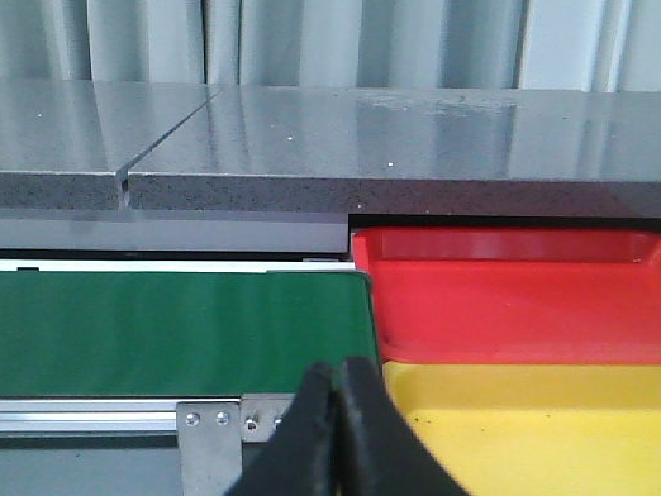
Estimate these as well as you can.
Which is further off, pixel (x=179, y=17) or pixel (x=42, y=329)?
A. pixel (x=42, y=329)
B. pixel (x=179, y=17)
B

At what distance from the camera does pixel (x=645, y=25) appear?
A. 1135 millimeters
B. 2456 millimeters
A

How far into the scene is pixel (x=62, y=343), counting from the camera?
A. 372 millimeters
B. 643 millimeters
A

